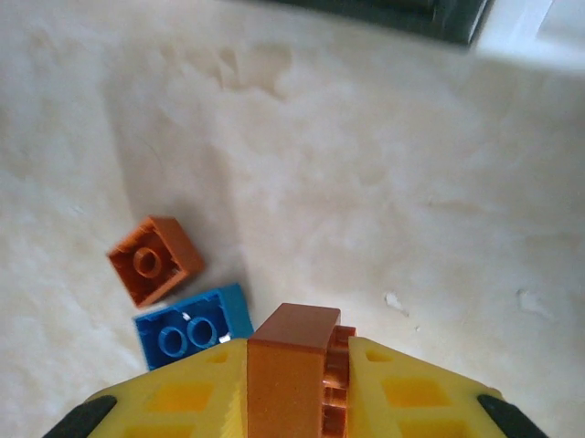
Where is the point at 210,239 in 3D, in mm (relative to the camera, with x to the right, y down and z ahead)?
(-41, 8, 181)

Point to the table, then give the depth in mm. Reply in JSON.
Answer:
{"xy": [411, 183], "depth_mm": 154}

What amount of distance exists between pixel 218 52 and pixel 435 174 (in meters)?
0.123

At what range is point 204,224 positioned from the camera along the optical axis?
18.3 cm

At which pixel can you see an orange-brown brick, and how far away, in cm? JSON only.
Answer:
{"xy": [284, 355], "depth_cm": 7.7}

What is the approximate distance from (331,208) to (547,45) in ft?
0.312

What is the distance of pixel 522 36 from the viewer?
112 mm

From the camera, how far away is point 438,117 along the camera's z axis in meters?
0.152

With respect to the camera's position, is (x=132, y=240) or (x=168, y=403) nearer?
(x=168, y=403)

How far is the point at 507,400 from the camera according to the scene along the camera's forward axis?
14.2cm

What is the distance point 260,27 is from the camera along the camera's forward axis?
176 mm

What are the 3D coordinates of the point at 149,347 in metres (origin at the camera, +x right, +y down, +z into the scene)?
(-0.066, 0.057, 0.164)

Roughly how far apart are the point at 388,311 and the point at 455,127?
0.083 m

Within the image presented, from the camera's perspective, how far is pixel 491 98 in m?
0.146

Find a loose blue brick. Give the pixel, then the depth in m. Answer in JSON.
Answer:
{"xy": [192, 331], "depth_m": 0.158}

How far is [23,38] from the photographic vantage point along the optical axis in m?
0.222

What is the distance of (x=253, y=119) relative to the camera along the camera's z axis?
17.6 cm

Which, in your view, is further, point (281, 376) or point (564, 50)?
point (564, 50)

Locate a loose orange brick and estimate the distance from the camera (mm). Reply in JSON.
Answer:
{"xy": [156, 260], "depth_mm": 169}

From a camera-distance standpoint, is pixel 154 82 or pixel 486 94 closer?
pixel 486 94

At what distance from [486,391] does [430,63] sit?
135 mm
